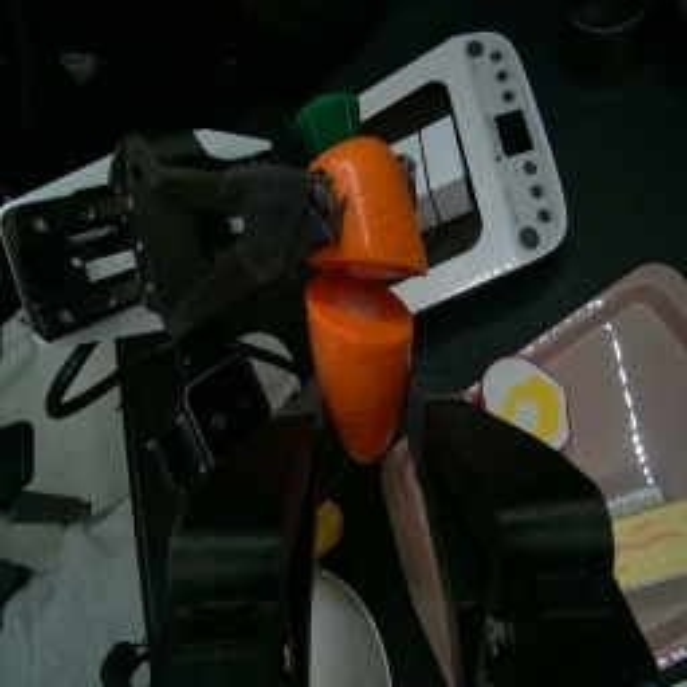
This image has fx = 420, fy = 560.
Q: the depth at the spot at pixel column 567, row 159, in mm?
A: 305 millimeters.
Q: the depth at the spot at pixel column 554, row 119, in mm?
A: 316 millimeters.
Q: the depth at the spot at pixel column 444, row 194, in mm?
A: 273 millimeters.
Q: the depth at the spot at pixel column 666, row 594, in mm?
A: 233 millimeters.
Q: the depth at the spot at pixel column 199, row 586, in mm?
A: 71 millimeters.
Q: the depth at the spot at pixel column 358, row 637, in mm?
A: 292 millimeters.
